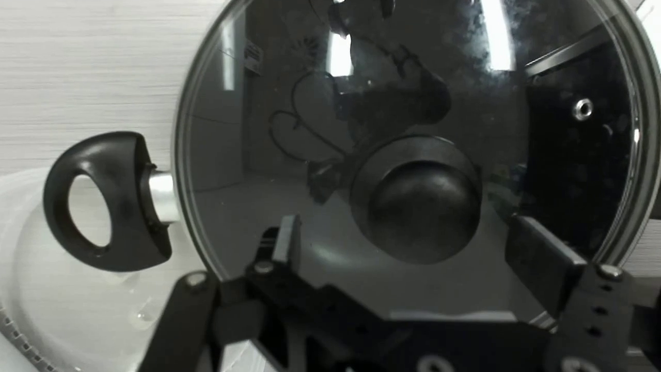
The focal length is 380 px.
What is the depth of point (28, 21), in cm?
28.2
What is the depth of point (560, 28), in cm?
16.2
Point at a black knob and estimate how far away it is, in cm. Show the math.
Location: (416, 187)
Endpoints: (373, 153), (465, 245)
Span in the image = √((465 - 373)² + (245 - 153)²) = 130 px
Real span ≈ 5.3 cm
Distance from the camera = focal length · real span / span in the image = 380 · 5.3 / 130 = 15.5 cm
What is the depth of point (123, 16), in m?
0.280
